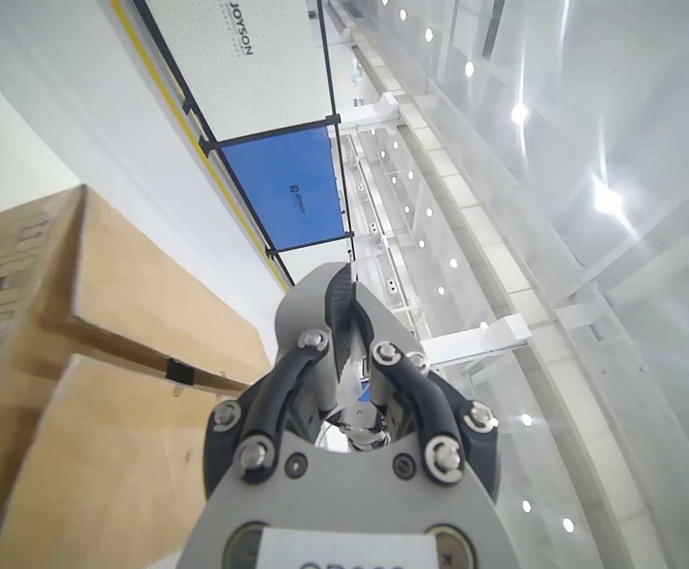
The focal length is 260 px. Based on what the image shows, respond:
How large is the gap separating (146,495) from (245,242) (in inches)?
110.74

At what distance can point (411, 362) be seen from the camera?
3.50 inches

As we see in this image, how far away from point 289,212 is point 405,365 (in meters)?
2.986

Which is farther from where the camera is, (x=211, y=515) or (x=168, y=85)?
(x=168, y=85)

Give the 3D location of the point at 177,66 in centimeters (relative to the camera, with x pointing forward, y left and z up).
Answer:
(159.7, 116.5, 145.0)

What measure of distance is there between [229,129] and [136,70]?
70.1 cm

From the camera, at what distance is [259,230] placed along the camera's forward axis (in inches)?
122.29

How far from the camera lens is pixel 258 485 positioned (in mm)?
58

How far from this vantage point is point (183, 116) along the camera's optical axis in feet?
6.002

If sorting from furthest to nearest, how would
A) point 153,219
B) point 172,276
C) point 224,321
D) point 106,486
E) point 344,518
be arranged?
point 153,219
point 224,321
point 172,276
point 106,486
point 344,518

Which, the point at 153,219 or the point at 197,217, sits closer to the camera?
the point at 153,219

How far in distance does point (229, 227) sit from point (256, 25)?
149.5cm

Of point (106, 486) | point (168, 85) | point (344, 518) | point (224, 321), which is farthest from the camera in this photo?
point (168, 85)

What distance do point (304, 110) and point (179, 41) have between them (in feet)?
2.943

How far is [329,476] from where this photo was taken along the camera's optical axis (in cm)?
5.9

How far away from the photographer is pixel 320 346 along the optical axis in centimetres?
9.1

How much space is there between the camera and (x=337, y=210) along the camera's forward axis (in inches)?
117.35

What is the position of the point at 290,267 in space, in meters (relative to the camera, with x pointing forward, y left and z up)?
(3.720, 0.880, 0.247)

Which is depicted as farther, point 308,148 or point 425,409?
point 308,148

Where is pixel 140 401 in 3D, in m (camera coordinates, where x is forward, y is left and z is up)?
(0.155, 0.133, -0.073)

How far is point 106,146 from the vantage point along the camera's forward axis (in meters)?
1.122

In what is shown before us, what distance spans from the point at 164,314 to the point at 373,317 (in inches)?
7.05

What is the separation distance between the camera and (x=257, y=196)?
260.4 cm
